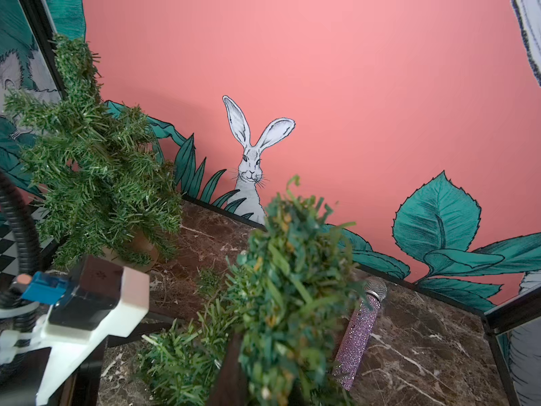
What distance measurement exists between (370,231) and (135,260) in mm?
539

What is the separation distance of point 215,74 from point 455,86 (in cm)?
42.3

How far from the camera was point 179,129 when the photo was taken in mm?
573

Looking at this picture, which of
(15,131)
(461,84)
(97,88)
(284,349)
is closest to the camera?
(284,349)

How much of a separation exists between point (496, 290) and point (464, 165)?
32.6 centimetres

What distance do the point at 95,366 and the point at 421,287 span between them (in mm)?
707

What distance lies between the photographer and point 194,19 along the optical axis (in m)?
0.427

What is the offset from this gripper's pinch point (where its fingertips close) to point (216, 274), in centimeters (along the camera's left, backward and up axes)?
(11.7, -41.0, -10.0)

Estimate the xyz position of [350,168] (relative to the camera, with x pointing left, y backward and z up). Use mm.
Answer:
(-168, -507, 67)

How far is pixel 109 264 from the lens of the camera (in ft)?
0.469

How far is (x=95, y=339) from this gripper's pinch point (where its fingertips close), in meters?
0.114

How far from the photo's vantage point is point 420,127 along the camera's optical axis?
0.428 metres

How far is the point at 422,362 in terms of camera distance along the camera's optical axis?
0.466m

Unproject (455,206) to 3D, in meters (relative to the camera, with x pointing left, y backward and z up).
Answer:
(-0.366, -0.486, -0.007)

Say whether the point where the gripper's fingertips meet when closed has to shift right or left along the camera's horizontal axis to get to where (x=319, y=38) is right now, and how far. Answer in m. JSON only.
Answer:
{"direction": "right", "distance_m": 0.087}

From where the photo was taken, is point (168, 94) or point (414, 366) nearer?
point (414, 366)

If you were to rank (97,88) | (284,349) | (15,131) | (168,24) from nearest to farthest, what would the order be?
(284,349)
(97,88)
(168,24)
(15,131)

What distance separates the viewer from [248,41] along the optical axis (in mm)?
425

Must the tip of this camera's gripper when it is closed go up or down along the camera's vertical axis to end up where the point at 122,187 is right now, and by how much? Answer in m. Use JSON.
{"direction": "up", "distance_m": 0.075}

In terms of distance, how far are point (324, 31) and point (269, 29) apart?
94 millimetres

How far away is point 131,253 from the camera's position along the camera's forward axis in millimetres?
431

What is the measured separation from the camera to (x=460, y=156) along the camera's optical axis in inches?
17.12

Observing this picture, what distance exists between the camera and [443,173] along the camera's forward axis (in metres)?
0.459

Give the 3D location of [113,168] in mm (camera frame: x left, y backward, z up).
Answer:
(208, -283, 41)

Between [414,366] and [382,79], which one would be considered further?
[414,366]

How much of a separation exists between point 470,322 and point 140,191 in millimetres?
737
